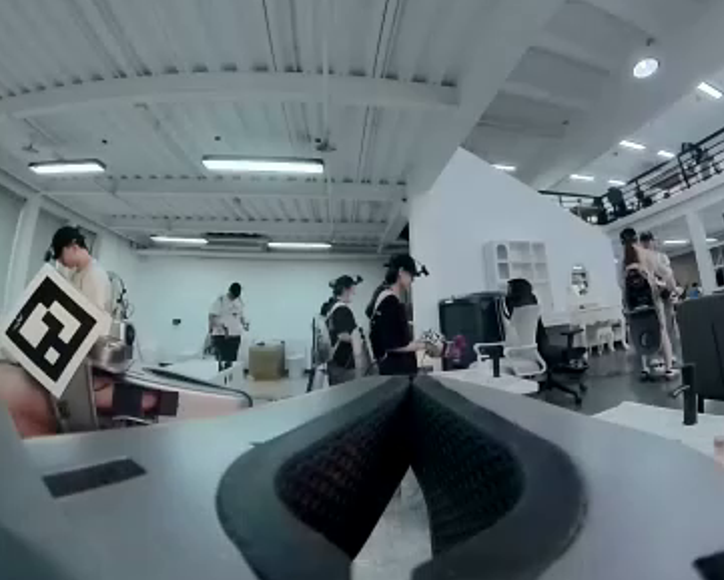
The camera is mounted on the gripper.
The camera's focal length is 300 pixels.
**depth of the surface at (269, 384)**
I'd say 5.588 meters.

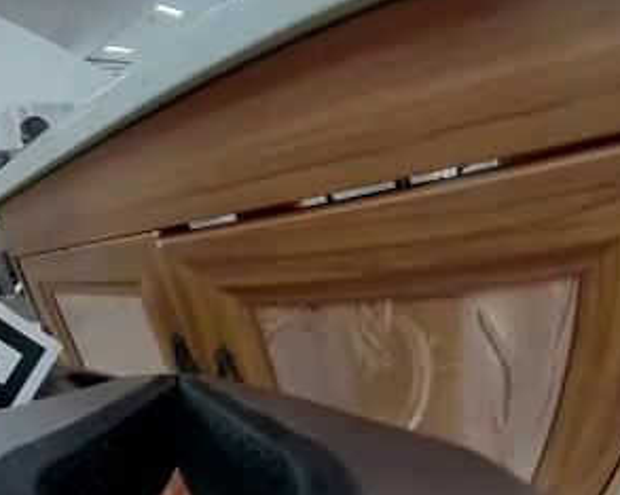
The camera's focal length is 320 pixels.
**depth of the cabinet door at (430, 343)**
I'd say 0.176 meters.

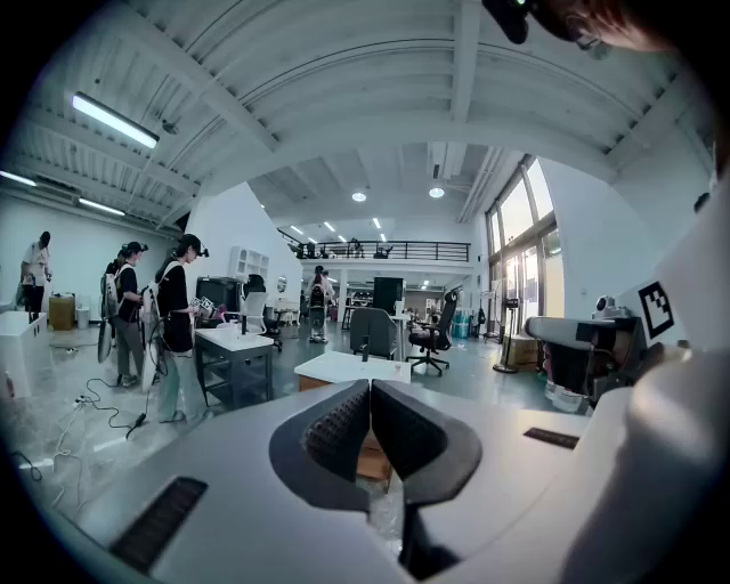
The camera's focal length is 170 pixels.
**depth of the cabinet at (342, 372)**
I'd say 0.930 meters.

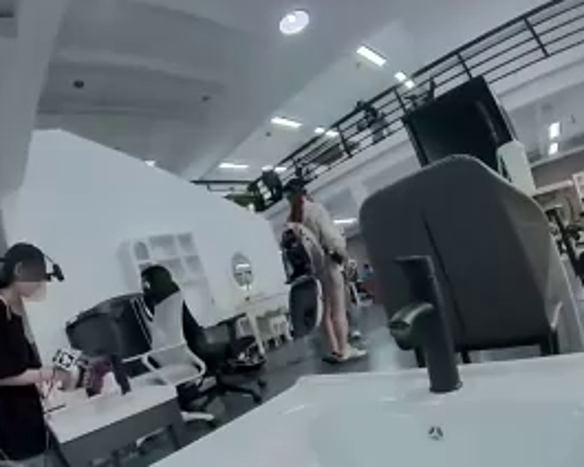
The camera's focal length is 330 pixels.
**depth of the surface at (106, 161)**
I'd say 4.064 meters.

